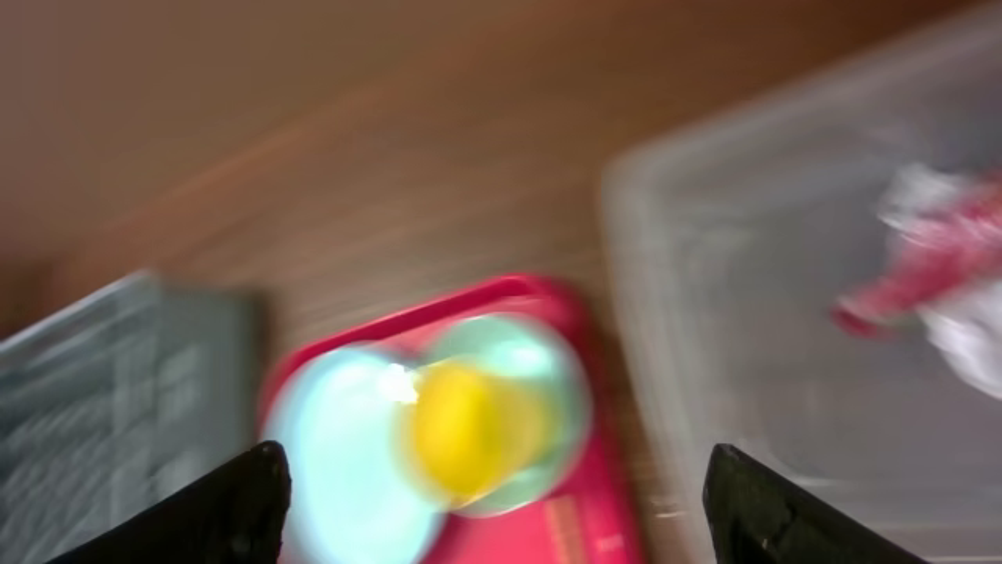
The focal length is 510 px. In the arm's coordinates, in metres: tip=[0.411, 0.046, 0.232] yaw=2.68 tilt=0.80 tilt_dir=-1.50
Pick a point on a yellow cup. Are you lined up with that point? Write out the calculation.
Yellow cup: pixel (481, 414)
Spot straight below the gripper: (684, 424)
Gap right in the picture ~ -0.089 m
Gap up in the picture ~ 0.005 m
Picture right, in the arm's axes = (cos(yaw), sin(yaw)) = (cos(2.68), sin(2.68)) = (-0.895, 0.445)
Picture up, in the arm's axes = (-sin(yaw), cos(yaw)) = (-0.445, -0.895)
Move = gap right * picture right + gap up * picture up = -0.089 * (-0.895, 0.445) + 0.005 * (-0.445, -0.895) = (0.077, -0.044) m
Goal = tip + move = (0.411, 0.046) + (0.077, -0.044) = (0.488, 0.002) m
Length of the move = sqrt(0.077**2 + (-0.044)**2) = 0.089 m
Lined up (within 0.02 m)? 0.089 >= 0.02, so no
